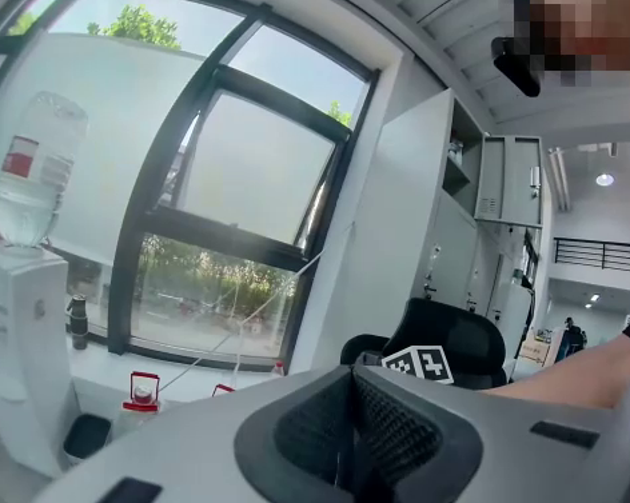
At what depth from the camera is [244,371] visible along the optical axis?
3.496ft

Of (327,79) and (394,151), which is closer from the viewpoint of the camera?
(394,151)

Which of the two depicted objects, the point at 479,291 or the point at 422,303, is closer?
the point at 422,303

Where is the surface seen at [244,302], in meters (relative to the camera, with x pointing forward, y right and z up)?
(1.121, -0.401, -0.281)

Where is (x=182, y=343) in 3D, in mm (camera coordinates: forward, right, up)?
(1006, -765, -497)

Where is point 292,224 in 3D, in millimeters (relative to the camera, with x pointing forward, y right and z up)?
(1248, -136, 163)

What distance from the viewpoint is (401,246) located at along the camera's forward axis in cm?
59.2

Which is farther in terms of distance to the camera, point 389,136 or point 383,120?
point 383,120

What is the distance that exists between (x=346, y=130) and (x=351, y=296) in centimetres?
105.8

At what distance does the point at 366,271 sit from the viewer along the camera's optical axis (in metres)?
0.719

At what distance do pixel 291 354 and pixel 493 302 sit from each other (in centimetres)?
114.8

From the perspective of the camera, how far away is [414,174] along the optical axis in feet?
2.059

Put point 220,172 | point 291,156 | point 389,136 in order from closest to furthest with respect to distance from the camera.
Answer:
point 389,136
point 220,172
point 291,156

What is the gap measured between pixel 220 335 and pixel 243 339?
0.137 meters

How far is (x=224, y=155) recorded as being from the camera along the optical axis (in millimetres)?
1065

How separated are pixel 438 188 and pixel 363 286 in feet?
1.362

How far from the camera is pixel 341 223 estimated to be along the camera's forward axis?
3.403 ft

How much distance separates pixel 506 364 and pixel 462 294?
2.990 ft

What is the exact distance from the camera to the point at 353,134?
119.2 cm

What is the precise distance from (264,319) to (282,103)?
4.164 ft

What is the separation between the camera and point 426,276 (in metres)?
0.524

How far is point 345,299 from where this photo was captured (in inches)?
31.33

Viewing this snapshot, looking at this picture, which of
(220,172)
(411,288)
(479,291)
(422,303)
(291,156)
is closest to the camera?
(422,303)
